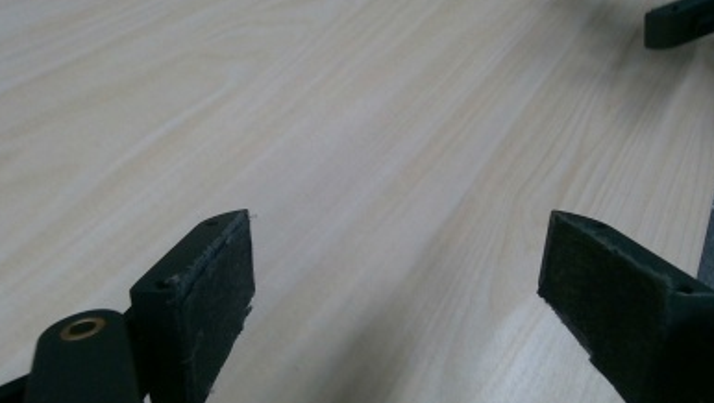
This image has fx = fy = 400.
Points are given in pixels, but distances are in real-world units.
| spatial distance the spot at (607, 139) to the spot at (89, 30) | 0.282 m |
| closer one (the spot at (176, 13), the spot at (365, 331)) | the spot at (365, 331) |
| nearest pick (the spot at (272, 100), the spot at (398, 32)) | the spot at (272, 100) |
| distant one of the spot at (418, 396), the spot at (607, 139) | the spot at (607, 139) |
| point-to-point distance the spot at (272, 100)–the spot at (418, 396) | 0.147 m |
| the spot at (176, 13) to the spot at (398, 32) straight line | 0.128 m |
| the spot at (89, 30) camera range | 0.206 m |
